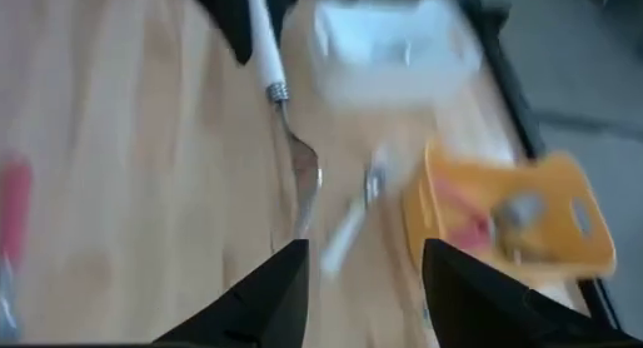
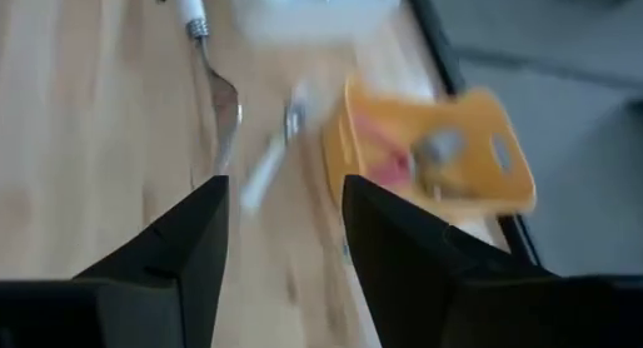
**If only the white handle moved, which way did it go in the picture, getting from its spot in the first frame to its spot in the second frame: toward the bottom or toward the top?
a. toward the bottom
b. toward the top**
b. toward the top

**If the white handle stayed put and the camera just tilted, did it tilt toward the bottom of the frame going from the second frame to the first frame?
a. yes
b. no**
b. no

